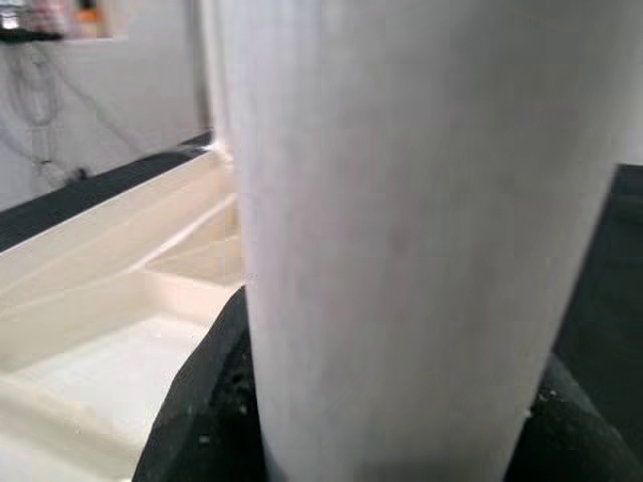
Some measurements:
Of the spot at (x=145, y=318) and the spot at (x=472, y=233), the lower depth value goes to the spot at (x=472, y=233).
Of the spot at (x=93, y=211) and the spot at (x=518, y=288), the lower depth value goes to the spot at (x=518, y=288).
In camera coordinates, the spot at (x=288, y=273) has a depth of 5.5cm.
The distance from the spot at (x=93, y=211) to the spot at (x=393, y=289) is 38.1cm.
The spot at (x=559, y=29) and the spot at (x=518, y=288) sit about 3.0cm from each other.
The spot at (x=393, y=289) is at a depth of 5.0cm.
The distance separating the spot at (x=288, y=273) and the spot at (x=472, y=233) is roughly 2.4cm.
